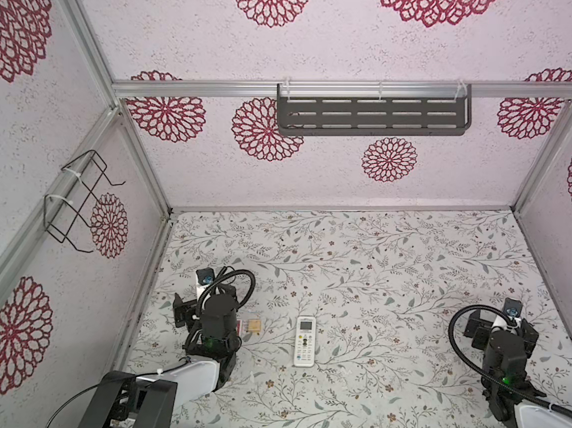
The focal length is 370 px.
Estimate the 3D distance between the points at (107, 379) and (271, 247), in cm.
68.8
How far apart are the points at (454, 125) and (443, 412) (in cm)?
69.4
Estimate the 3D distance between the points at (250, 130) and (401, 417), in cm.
83.9
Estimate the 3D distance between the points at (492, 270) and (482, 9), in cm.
66.3
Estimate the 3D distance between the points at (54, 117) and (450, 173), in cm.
104.6
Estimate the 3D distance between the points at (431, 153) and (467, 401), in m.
0.693
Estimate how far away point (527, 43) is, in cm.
88.3
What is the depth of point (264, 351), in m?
0.919
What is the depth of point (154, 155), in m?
1.109
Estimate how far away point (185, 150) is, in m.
1.105
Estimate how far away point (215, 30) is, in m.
0.856
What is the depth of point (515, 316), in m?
0.731
